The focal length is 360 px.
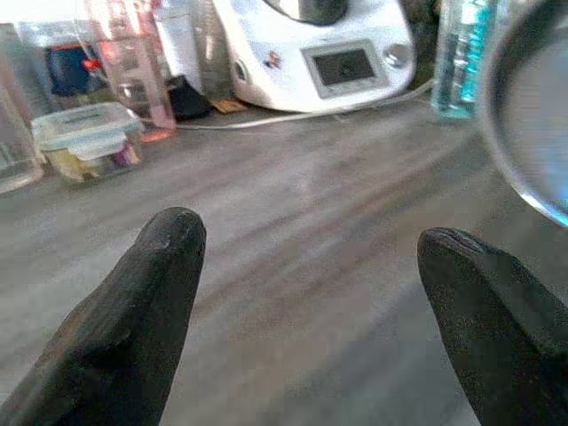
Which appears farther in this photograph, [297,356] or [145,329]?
[297,356]

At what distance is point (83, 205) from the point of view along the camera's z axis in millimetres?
356

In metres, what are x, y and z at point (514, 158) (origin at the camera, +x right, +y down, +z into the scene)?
(0.118, -0.028, 0.186)

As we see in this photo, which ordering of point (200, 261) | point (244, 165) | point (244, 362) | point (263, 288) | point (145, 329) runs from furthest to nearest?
point (244, 165) → point (263, 288) → point (244, 362) → point (200, 261) → point (145, 329)

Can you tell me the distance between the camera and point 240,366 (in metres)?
0.183

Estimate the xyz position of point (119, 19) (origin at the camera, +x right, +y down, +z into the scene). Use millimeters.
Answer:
(-213, -244, 456)

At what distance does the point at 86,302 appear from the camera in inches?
2.56

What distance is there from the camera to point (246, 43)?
0.495 metres

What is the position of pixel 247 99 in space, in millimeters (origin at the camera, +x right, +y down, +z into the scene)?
(-65, -184, 593)

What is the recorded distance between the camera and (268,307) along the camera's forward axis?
0.710 ft

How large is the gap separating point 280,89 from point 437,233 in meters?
0.433

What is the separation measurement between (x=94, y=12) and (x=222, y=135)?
208 mm

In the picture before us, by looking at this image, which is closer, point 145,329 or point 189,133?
point 145,329

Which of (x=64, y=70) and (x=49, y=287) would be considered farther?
(x=64, y=70)

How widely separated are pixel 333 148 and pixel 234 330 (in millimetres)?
279

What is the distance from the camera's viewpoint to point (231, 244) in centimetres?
27.5

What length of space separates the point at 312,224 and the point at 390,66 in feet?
1.224

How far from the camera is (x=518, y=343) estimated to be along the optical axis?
62 millimetres

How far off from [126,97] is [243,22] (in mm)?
192

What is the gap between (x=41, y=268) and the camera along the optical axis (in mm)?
272

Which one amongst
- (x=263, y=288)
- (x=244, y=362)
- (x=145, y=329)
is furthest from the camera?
(x=263, y=288)

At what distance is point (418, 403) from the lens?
0.525 ft

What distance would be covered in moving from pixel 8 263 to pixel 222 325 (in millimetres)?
198
